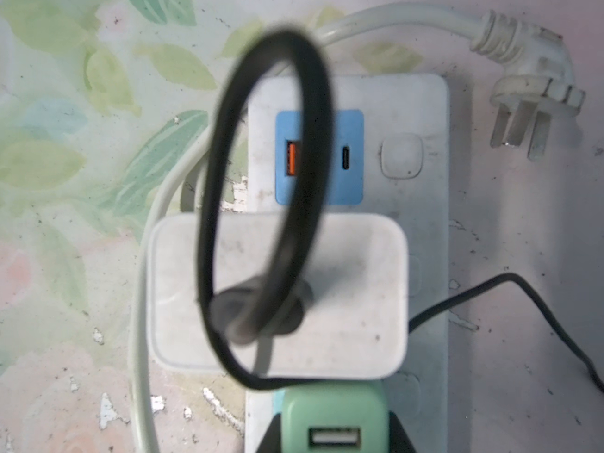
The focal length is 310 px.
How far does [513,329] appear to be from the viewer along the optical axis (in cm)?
13.3

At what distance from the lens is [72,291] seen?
0.549 feet

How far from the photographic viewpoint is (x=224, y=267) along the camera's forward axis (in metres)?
0.06

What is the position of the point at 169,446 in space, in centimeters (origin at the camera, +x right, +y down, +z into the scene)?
(-6.5, 10.2, 15.4)

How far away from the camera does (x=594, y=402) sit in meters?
0.12

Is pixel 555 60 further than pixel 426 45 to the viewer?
No

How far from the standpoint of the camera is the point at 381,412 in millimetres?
69

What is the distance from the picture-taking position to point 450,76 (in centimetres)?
14.7

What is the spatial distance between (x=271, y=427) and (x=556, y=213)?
0.15 metres

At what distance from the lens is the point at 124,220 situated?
166 millimetres

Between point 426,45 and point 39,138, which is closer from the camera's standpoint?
point 426,45

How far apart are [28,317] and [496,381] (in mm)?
232

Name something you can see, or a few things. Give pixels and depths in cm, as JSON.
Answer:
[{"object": "square white adapter", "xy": [358, 273], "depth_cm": 6.1}, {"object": "mint-green plastic USB charger plug", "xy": [330, 417], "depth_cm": 6.9}, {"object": "long white plastic power strip", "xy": [426, 210], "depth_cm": 11.4}]

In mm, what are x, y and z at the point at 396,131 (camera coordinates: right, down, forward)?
(37, -33, 118)

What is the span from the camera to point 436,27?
0.15 m

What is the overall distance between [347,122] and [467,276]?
0.09m

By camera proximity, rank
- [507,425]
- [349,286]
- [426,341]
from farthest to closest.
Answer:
[507,425]
[426,341]
[349,286]

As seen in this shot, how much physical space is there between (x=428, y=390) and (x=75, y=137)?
19.8 cm
